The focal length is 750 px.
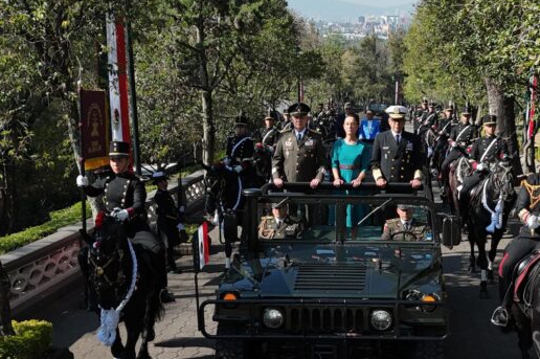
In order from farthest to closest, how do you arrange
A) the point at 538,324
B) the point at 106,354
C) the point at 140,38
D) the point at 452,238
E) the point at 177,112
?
the point at 177,112
the point at 140,38
the point at 106,354
the point at 452,238
the point at 538,324

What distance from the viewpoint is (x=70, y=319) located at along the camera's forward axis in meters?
11.9

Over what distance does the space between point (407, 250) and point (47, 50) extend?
17.2 ft

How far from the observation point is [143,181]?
9.93 m

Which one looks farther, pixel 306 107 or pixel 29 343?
pixel 306 107

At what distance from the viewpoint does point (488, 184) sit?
502 inches

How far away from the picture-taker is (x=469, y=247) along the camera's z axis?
1627cm

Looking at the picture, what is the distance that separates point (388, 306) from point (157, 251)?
3063 millimetres

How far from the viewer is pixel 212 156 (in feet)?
77.8

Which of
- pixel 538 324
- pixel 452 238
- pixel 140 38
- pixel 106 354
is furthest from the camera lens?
pixel 140 38

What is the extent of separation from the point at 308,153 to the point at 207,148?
35.5ft

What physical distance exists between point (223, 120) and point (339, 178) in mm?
19176

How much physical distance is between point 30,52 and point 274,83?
85.2 feet

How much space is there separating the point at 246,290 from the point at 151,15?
26.1 feet

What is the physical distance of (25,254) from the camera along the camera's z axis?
12.1 meters

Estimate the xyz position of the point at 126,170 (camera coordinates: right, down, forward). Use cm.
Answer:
(-180, -10, 966)

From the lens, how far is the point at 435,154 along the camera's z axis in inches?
967

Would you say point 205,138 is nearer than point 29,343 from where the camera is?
No

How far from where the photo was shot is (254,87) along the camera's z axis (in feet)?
106

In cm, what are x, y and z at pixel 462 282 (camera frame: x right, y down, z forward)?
(350, 186, 1326)

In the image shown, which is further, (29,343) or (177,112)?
(177,112)

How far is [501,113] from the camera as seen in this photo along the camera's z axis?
71.7ft

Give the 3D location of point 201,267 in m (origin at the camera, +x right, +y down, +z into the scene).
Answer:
(-1.12, 1.46, 12.39)
